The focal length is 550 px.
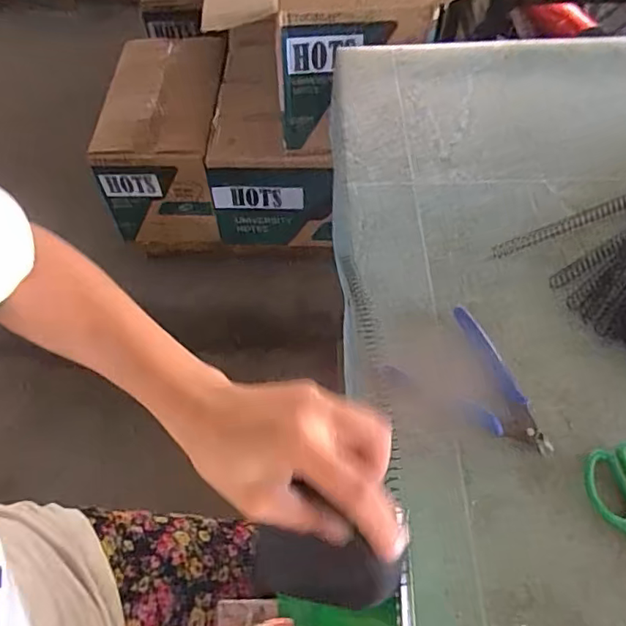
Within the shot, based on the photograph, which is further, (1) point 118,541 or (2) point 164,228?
(2) point 164,228

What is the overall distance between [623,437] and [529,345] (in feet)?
0.297

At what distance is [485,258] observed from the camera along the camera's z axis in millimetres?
488

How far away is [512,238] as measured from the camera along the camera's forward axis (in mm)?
498

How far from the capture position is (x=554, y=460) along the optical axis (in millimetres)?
385

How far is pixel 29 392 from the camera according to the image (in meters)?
0.531

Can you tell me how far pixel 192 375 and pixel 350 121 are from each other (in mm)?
391

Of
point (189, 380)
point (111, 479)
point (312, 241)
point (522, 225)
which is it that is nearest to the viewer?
point (189, 380)

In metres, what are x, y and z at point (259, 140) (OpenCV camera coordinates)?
(-0.122, -0.388, 1.231)

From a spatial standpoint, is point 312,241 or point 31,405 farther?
point 312,241

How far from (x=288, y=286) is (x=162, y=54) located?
0.718 meters

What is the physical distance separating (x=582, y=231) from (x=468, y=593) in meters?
0.324

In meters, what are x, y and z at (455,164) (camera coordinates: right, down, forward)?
(0.143, -0.150, 0.563)

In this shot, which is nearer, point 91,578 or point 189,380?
point 189,380

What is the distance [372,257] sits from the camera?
490 mm

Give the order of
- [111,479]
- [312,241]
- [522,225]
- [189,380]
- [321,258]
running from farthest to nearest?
[321,258] → [312,241] → [111,479] → [522,225] → [189,380]

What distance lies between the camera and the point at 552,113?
0.594 metres

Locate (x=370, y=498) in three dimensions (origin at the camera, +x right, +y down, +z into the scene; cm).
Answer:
(2.8, 9.1, 26.7)

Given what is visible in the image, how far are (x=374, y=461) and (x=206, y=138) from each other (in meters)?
1.167

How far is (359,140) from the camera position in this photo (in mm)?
586

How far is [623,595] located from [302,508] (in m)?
0.217

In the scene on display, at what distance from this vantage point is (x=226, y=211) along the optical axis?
53.47 inches

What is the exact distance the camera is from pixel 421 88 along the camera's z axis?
2.098 ft
